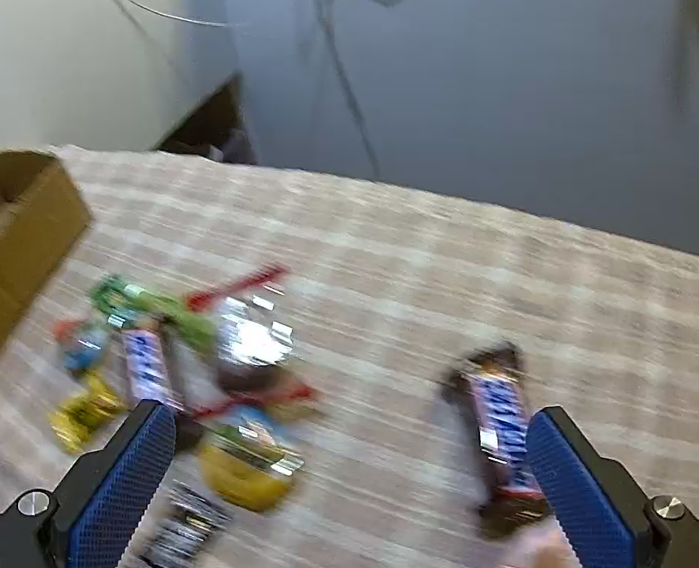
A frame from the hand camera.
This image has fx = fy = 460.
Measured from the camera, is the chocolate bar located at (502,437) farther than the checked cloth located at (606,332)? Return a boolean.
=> False
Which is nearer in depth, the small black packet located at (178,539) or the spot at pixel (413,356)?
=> small black packet located at (178,539)
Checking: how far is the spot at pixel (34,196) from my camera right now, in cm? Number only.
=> 26.7
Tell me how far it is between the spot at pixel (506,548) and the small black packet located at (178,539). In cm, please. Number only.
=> 14.3
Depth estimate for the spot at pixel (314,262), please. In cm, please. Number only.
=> 27.2
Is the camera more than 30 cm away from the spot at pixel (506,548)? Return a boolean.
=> False
